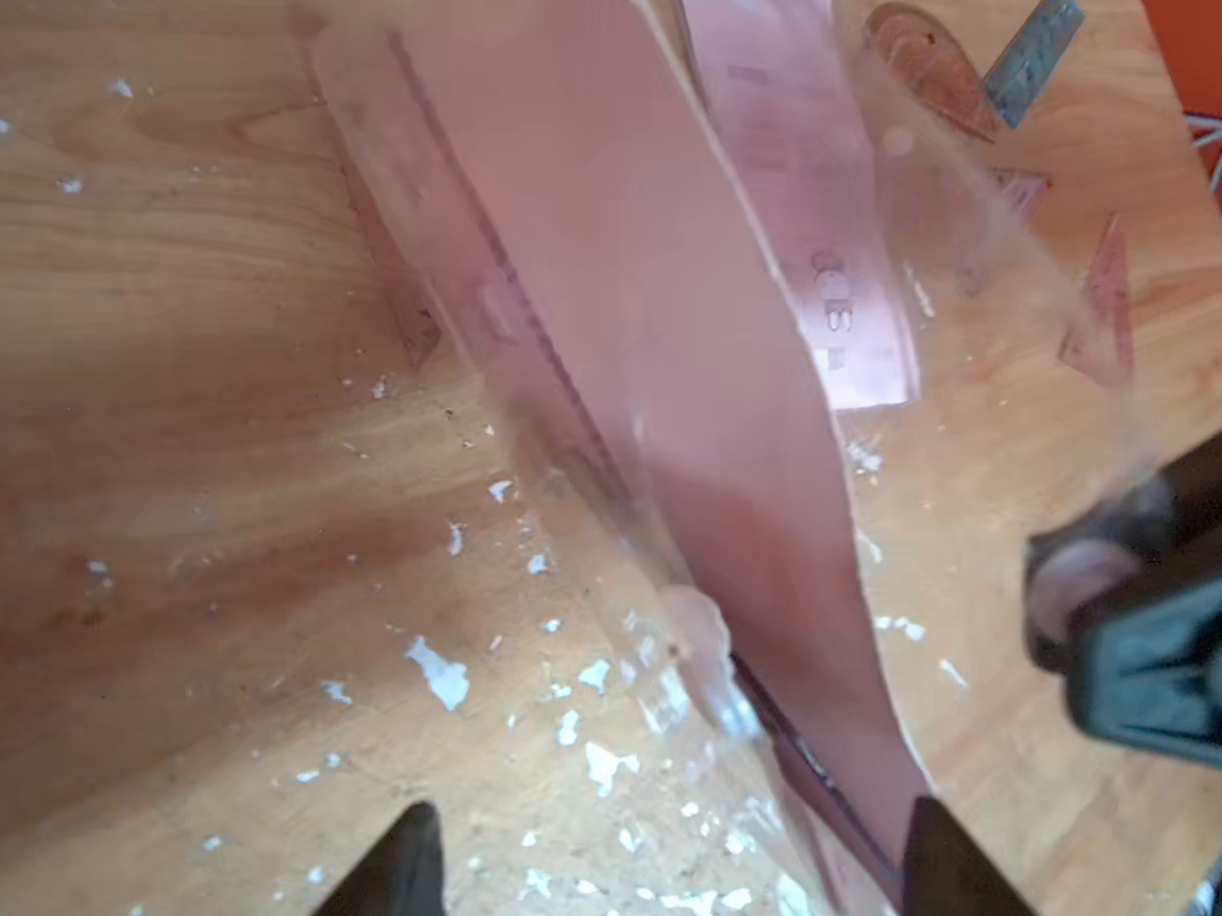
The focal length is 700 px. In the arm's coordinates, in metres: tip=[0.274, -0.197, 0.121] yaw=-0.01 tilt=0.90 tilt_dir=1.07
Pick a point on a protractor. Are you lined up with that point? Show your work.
Protractor: at (930, 65)
Where the gripper would land, going straight down: (456, 756)
Error right in the image ≈ 0.220 m
Error up in the image ≈ 0.302 m
Image right, in the arm's axes = (cos(yaw), sin(yaw)) = (cos(-0.01), sin(-0.01)) = (1.000, -0.010)
Image up, in the arm's axes = (-sin(yaw), cos(yaw)) = (0.010, 1.000)
Move = error right · image right + error up · image up = 0.220 · (1.000, -0.010) + 0.302 · (0.010, 1.000) = (0.223, 0.300) m
Goal = tip + move = (0.274, -0.197) + (0.223, 0.300) = (0.497, 0.103) m
Length of the move = √(0.223² + 0.300²) = 0.374 m
Lined up (within 0.02 m)? 0.374 ≥ 0.02, so no
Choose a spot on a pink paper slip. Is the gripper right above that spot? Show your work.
Pink paper slip: at (779, 104)
Where the gripper would land, going straight down: (456, 756)
Error right in the image ≈ 0.112 m
Error up in the image ≈ 0.229 m
Image right, in the arm's axes = (cos(yaw), sin(yaw)) = (cos(-0.01), sin(-0.01)) = (1.000, -0.010)
Image up, in the arm's axes = (-sin(yaw), cos(yaw)) = (0.010, 1.000)
Move = error right · image right + error up · image up = 0.112 · (1.000, -0.010) + 0.229 · (0.010, 1.000) = (0.114, 0.228) m
Goal = tip + move = (0.274, -0.197) + (0.114, 0.228) = (0.388, 0.031) m
Length of the move = √(0.114² + 0.228²) = 0.255 m
Lined up (within 0.02 m)? 0.255 ≥ 0.02, so no
